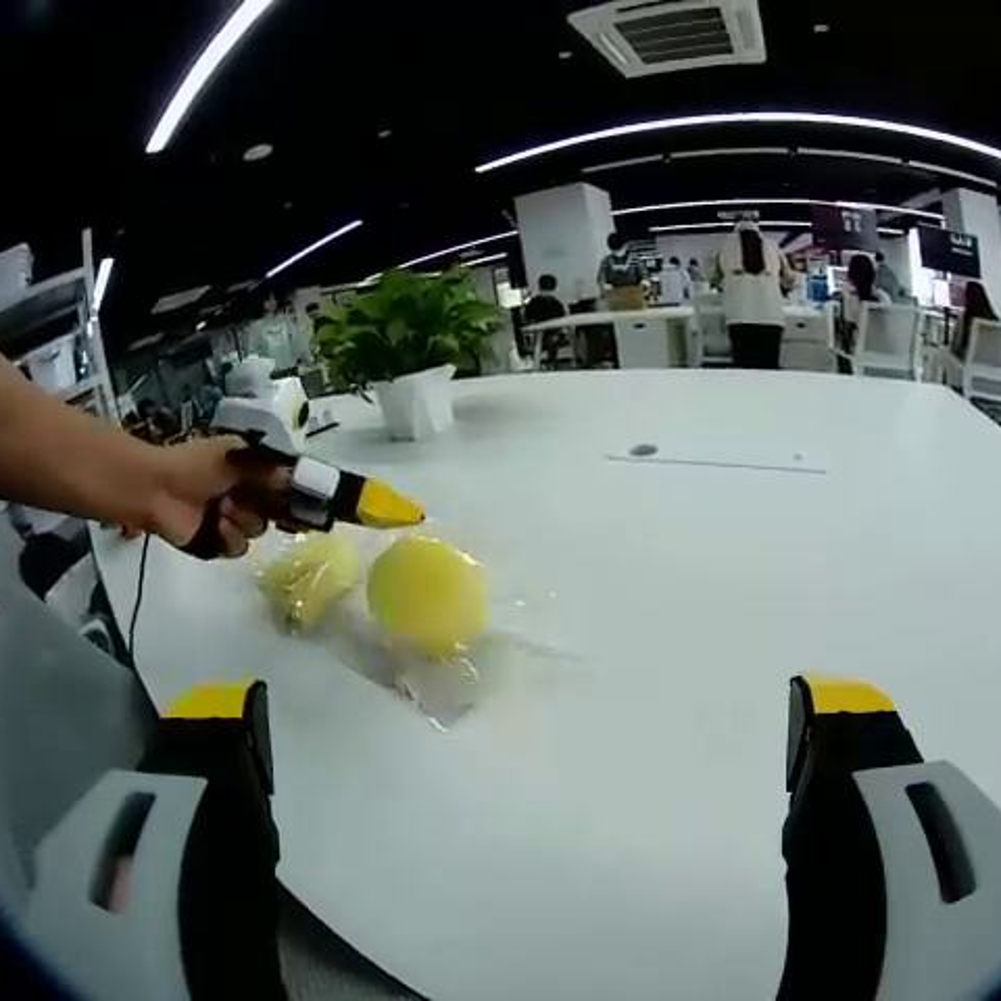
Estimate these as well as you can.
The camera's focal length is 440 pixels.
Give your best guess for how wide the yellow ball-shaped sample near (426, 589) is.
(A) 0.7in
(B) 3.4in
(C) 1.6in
B
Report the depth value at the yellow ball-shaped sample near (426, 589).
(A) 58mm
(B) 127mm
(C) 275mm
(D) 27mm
C
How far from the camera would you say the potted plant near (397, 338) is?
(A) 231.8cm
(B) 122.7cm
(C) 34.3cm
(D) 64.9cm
D
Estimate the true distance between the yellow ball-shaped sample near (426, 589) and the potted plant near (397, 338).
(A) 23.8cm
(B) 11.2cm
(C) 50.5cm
C
